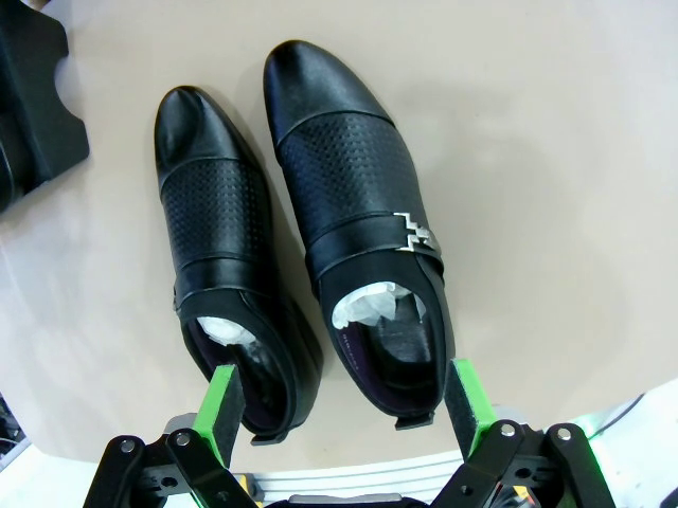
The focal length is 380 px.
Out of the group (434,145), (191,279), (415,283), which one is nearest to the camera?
(415,283)

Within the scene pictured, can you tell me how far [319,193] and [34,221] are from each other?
36.1cm

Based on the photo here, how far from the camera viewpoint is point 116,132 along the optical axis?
303mm

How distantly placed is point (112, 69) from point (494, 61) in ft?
1.088

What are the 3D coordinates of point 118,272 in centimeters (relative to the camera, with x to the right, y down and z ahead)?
(-22.3, 1.3, 34.4)

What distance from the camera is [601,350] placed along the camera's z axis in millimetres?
293

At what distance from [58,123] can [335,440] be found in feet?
1.357

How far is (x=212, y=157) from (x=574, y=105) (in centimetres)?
27.7

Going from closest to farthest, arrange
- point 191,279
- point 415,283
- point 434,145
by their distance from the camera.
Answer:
1. point 415,283
2. point 191,279
3. point 434,145

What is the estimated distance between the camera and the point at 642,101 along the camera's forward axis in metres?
0.227

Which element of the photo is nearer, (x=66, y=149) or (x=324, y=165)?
(x=324, y=165)

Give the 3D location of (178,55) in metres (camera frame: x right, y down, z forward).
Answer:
(-0.136, -0.174, 0.275)

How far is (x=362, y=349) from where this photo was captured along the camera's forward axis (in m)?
0.253

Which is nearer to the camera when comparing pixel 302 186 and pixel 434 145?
pixel 302 186

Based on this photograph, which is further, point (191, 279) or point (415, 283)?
point (191, 279)

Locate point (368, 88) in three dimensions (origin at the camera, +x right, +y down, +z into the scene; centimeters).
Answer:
(2.1, -12.7, 26.5)

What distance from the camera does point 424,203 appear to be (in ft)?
0.929

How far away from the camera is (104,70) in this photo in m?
0.287

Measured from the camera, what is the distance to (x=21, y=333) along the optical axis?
15.98 inches

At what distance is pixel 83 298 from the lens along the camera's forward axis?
1.192ft

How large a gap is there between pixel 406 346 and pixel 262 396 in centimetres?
11.1

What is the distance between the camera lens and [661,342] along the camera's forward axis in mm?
281

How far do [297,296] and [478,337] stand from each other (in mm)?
157
